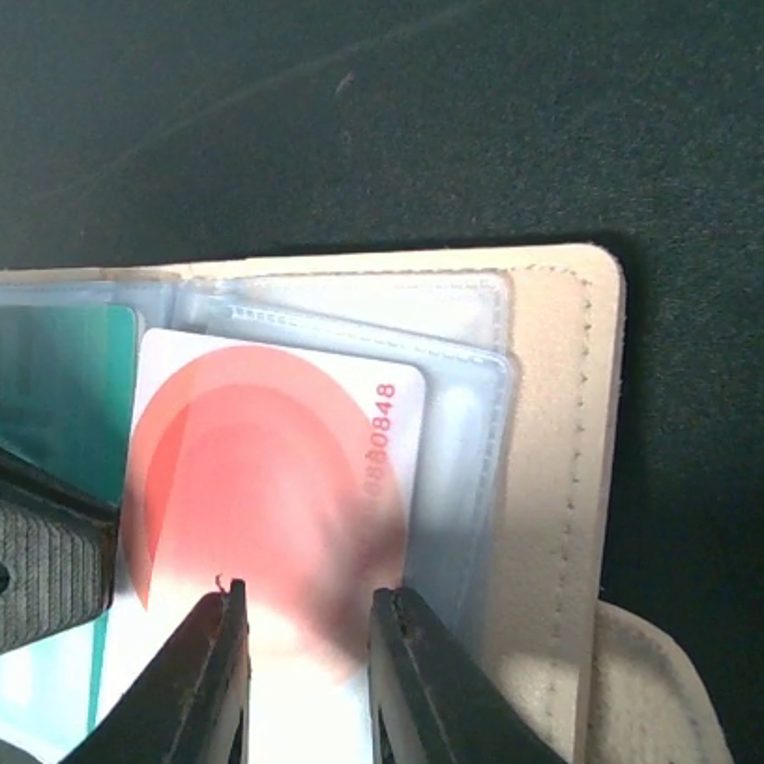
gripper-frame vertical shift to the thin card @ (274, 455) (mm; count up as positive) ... 15
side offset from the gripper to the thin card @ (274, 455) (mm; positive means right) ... -5
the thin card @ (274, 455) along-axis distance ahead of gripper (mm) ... 18
